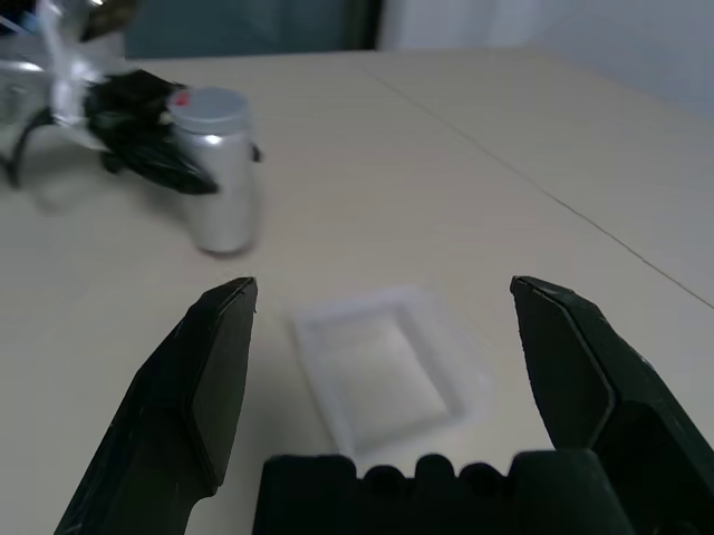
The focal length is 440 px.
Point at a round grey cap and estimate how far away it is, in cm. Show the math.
Position in the image: (206, 110)
Opposite edges: (170, 110), (247, 110)
Apparent size = 247 - 170 = 77 px
Actual size: about 5.0 cm
Depth = focal length * actual size / apparent size = 440 * 5.0 / 77 = 28.6 cm
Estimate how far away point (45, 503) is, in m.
0.22
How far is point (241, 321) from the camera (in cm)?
11.2
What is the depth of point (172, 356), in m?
0.09
